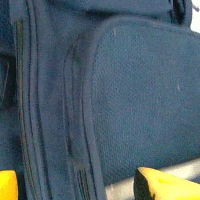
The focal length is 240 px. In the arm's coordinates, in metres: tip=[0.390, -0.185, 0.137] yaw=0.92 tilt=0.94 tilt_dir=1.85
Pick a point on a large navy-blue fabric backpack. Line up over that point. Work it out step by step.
Large navy-blue fabric backpack: at (155, 103)
Where the gripper would land: (49, 178)
Gap right in the picture ≈ 0.078 m
Gap up in the picture ≈ 0.042 m
Picture right, in the arm's axes = (cos(yaw), sin(yaw)) = (cos(0.92), sin(0.92)) = (0.606, 0.796)
Picture up, in the arm's axes = (-sin(yaw), cos(yaw)) = (-0.796, 0.606)
Move = gap right * picture right + gap up * picture up = 0.078 * (0.606, 0.796) + 0.042 * (-0.796, 0.606) = (0.014, 0.088) m
Target = tip + move = (0.390, -0.185) + (0.014, 0.088) = (0.404, -0.097) m
Length of the move = sqrt(0.014^2 + 0.088^2) = 0.089 m
Lined up before the move (within 0.02 m)? 0.089 >= 0.02, so no
